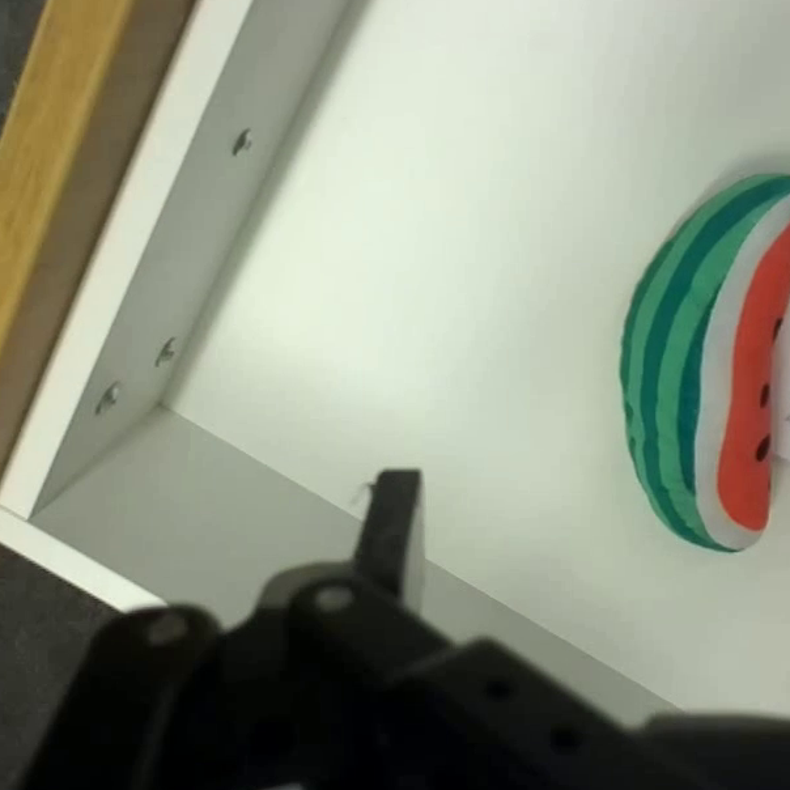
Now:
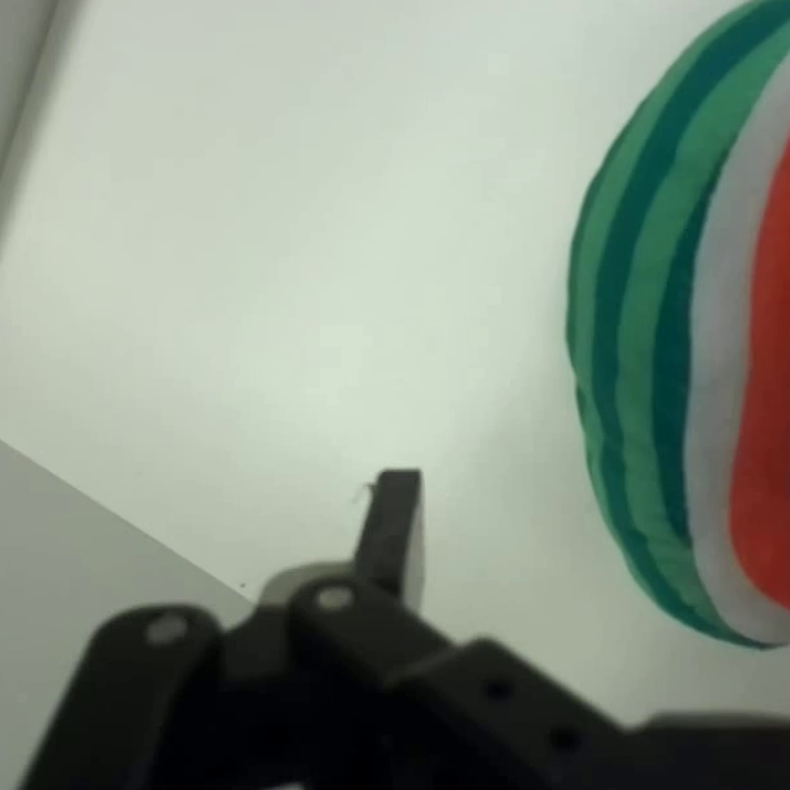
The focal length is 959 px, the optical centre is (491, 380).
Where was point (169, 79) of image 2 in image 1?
[354, 205]
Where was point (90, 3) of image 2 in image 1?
[303, 157]
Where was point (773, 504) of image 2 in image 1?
[741, 469]
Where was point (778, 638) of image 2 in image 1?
[740, 546]
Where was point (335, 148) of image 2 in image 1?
[464, 250]
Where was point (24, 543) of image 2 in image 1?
[243, 503]
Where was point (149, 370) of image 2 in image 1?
[324, 387]
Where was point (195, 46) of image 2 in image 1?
[374, 186]
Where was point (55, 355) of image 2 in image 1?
[256, 377]
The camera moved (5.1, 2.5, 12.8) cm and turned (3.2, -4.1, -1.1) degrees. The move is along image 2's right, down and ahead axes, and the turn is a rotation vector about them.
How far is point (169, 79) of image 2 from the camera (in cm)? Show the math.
Match in image 1: (354, 205)
Lens distortion: small
Corrected for the turn = (354, 205) rotated by (-3.2, 4.1, 1.1) degrees = (427, 259)
Disparity in x = 427 - 169 = 258 px
Pixels from centre = 427 - 491 = -64 px
Depth = (focal length * move right - pixels from centre * move ahead) / disparity = (959 * 5.1 - (-64) * 12.8) / 258 = (4890.9 - (-819.2)) / 258 = 5710.1 / 258 = 22.1 cm
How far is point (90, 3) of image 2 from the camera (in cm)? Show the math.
Match in image 1: (303, 157)
Lens distortion: small
Corrected for the turn = (303, 157) rotated by (-3.2, 4.1, 1.1) degrees = (379, 212)
Disparity in x = 379 - 90 = 289 px
Pixels from centre = 379 - 491 = -112 px
Depth = (focal length * move right - pixels from centre * move ahead) / disparity = (959 * 5.1 - (-112) * 12.8) / 289 = (4890.9 - (-1433.6)) / 289 = 6324.5 / 289 = 21.9 cm
